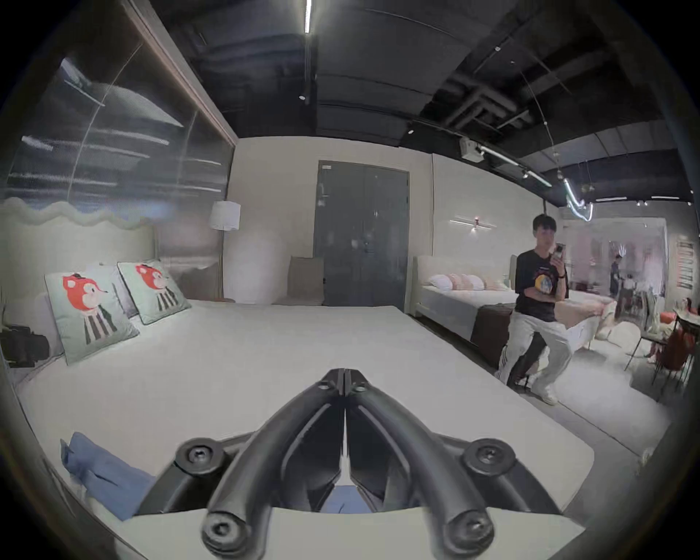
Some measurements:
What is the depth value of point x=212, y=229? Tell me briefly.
Maybe 7.6 ft.
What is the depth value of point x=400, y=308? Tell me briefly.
Maybe 10.6 ft.
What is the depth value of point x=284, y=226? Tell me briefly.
Maybe 9.2 ft.
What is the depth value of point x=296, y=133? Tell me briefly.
Maybe 8.7 ft.
